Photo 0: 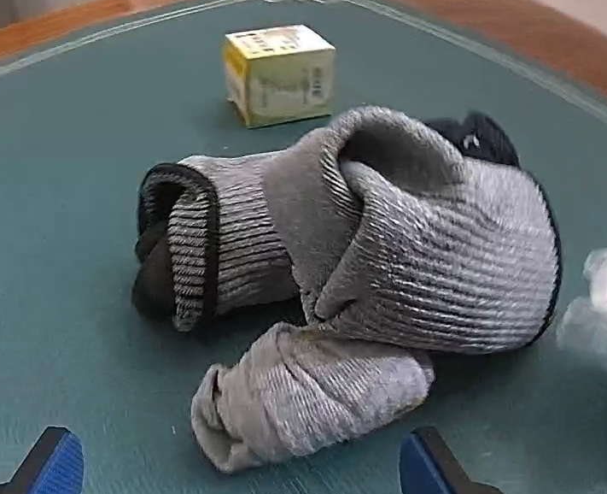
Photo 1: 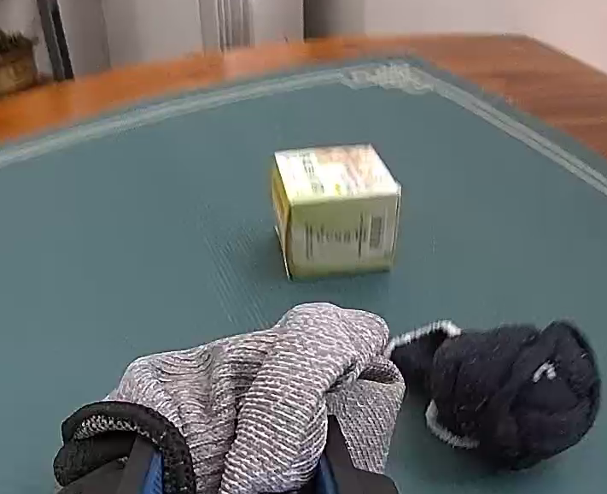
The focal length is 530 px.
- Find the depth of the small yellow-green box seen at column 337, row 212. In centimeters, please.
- 23.0 cm.
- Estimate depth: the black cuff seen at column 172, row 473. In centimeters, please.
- 9.8 cm.
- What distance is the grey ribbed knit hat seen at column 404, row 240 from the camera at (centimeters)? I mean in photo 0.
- 12.5 cm.
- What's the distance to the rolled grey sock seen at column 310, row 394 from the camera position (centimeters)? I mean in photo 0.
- 12.7 cm.
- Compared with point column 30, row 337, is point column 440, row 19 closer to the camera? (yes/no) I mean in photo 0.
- No.
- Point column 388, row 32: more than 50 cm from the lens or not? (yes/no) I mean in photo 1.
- Yes.
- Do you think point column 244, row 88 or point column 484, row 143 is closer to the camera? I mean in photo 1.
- Point column 484, row 143.
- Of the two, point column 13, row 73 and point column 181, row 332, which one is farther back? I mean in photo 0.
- Point column 13, row 73.
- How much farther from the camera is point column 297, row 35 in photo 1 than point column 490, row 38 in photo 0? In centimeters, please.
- 85.4 cm.
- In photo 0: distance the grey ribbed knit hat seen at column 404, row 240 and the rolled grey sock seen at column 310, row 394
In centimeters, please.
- 4.4 cm.
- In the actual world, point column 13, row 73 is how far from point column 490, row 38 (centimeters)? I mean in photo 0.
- 42.4 cm.
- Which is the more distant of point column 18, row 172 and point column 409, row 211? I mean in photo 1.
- Point column 18, row 172.
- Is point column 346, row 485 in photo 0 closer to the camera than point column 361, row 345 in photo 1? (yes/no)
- No.
